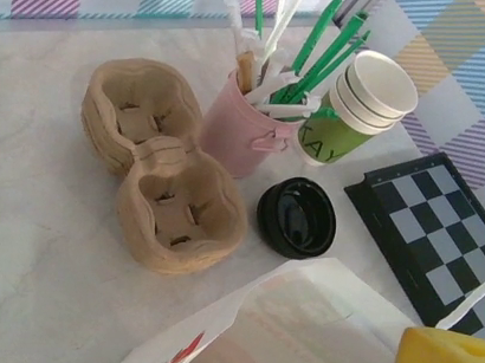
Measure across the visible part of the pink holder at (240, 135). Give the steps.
Real span ≈ 8.3 cm
Opposite edges: (211, 107), (272, 152)
Span in pixels = √((272 − 211)² + (152 − 107)²) = 76 px
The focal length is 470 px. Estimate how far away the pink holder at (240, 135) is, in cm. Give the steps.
Depth = focal length × real span / span in pixels = 470 × 8.3 / 76 = 51.3 cm
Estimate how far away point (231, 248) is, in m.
0.415
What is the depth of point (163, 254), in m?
0.386
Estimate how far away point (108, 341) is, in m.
0.415
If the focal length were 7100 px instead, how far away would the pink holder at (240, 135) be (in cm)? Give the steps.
Depth = focal length × real span / span in pixels = 7100 × 8.3 / 76 = 775.4 cm
